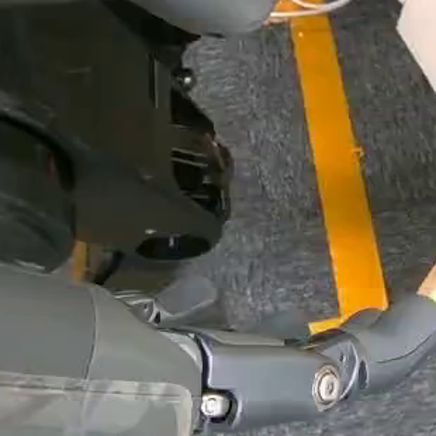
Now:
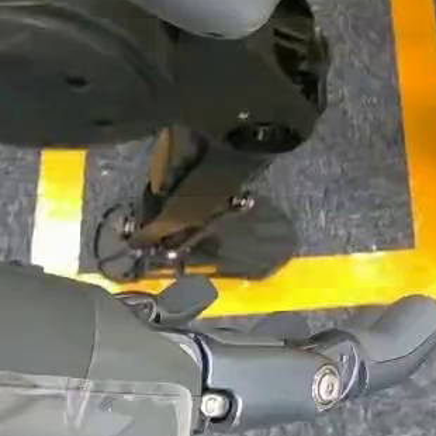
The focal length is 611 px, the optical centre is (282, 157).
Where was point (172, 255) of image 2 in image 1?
hidden
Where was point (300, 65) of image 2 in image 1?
[203, 178]
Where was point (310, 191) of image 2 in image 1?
[235, 269]
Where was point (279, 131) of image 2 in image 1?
[187, 239]
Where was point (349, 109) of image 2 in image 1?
[267, 184]
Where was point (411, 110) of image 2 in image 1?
[326, 181]
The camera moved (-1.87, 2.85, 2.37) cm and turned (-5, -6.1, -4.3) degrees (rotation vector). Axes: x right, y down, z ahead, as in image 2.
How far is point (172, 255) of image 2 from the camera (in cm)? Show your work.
Same point in image 1: hidden, so can't triangulate
Estimated depth ≈ 65.0 cm
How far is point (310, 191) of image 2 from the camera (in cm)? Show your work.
Same point in image 1: (235, 269)
Lens distortion: small
Corrected for the turn = (235, 269) rotated by (5, 6.1, 4.3) degrees = (294, 213)
Shift in y = 213 - 191 = 22 px
Pixels from centre = 213 - 157 = 56 px
Depth = (focal length × move down - pixels from centre × move ahead) / shift = (611 × 2.85 - 56 × 2.37) / 22 = (1741.35 - 132.72) / 22 = 1608.63 / 22 = 73.1 cm
